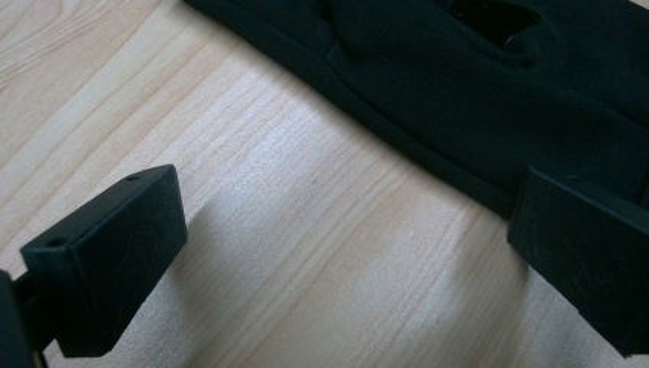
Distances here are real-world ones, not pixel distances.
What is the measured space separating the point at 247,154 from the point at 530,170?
7.8 centimetres

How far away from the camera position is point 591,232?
64mm

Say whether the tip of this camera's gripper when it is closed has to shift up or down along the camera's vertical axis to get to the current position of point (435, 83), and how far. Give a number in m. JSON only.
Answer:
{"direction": "up", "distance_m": 0.036}

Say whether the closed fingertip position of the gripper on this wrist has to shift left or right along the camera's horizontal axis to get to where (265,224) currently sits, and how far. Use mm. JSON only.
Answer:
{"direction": "left", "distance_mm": 27}

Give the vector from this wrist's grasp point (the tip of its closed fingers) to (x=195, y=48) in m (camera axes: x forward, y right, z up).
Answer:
(0.009, -0.058, 0.056)

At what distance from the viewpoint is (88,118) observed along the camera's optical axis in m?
0.109

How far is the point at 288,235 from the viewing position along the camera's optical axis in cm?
9.5

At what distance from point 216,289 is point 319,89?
67 millimetres

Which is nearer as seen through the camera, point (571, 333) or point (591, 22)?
point (571, 333)

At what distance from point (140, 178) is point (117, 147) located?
39 mm

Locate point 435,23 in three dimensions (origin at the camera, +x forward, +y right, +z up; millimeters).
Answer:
(102, 35, 49)

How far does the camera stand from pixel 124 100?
11.2cm

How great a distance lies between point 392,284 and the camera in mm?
90

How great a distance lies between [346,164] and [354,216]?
17mm

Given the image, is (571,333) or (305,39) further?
(305,39)

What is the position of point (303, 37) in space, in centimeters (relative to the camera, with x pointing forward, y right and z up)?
(10.7, -0.6, 4.7)

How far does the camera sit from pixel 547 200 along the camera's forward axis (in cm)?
7.3

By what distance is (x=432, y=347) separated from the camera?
8.4cm

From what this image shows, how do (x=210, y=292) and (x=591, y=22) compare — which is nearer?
(x=210, y=292)

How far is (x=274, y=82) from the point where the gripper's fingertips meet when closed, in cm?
5.0

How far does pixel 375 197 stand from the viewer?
0.327 feet

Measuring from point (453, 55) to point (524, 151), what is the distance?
0.112ft

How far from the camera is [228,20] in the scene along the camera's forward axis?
12.4 centimetres

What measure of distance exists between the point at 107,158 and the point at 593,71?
0.154 metres

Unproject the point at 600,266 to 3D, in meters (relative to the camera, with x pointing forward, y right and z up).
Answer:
(0.063, 0.053, -0.016)
